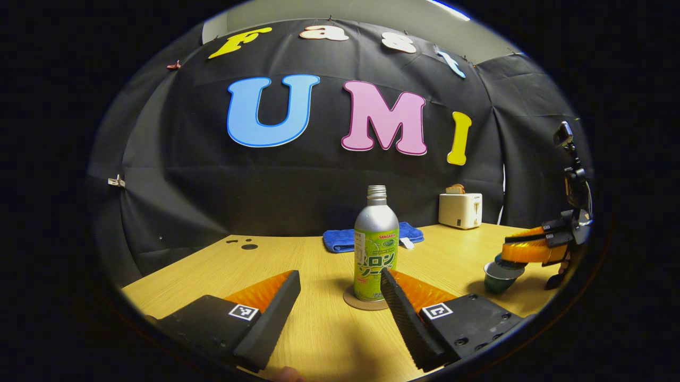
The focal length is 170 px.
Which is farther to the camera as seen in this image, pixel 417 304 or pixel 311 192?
pixel 311 192

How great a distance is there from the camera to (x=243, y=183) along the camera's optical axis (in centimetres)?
45.2

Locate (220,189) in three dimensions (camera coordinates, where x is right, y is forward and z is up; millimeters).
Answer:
(-368, 435, 22)

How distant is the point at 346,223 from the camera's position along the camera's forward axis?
50.2cm

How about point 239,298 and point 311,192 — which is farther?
point 311,192

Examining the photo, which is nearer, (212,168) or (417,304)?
(417,304)

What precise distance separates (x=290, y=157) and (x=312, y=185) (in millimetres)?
114

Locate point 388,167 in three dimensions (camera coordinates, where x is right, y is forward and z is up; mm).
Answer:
(162, 525, 101)

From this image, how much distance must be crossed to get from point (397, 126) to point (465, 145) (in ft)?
1.145

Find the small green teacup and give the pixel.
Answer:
(498, 278)

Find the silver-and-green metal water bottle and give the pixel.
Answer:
(376,249)

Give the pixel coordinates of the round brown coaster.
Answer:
(355, 301)

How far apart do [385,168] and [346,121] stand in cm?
21.5

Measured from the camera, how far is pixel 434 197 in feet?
1.842

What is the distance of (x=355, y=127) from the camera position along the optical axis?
0.482m

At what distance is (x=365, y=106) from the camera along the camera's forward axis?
1.591ft

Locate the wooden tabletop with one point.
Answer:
[318, 339]

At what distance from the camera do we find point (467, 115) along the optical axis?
1.764 ft

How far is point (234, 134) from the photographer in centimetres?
41.0

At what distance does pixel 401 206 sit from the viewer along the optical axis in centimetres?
53.2

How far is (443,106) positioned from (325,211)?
0.704 metres
